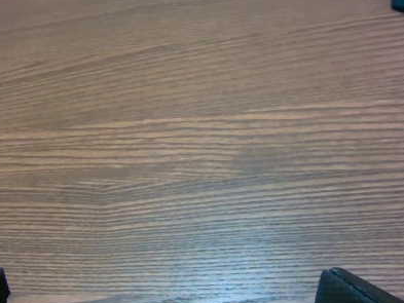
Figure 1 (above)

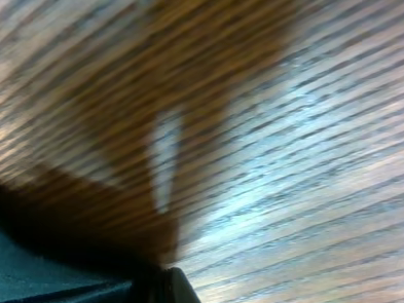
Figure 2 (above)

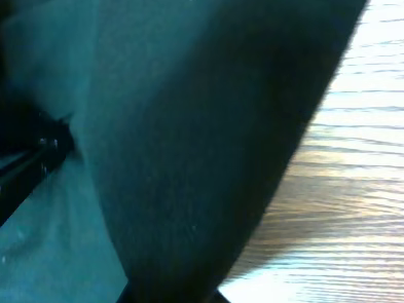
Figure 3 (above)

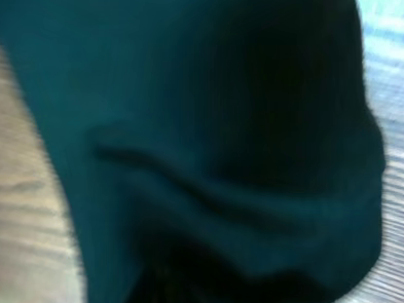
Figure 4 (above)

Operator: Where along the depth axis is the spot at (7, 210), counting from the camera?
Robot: about 23.1 centimetres
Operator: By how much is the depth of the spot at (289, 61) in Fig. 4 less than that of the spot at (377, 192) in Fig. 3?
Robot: 3.2 centimetres
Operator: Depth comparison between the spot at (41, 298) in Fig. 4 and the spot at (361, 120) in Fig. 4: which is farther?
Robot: the spot at (41, 298) in Fig. 4
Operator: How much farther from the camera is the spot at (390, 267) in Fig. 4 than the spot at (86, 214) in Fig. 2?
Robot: 9.1 centimetres
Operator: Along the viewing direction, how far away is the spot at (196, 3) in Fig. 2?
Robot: about 5.6 centimetres
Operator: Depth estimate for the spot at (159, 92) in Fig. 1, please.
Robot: about 34.3 centimetres
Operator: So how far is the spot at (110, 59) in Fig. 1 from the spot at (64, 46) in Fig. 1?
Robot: about 8.1 centimetres
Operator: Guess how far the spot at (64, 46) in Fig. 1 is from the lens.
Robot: about 41.8 centimetres
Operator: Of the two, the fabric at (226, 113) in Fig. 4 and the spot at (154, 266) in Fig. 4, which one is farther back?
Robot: the spot at (154, 266) in Fig. 4
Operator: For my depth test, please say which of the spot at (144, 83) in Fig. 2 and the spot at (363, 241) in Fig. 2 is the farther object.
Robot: the spot at (363, 241) in Fig. 2
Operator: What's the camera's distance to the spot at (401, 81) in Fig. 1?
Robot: about 31.6 centimetres
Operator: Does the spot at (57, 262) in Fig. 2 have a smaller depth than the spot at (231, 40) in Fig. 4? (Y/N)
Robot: Y
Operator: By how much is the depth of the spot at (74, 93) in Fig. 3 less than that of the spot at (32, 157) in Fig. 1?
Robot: 11.0 centimetres
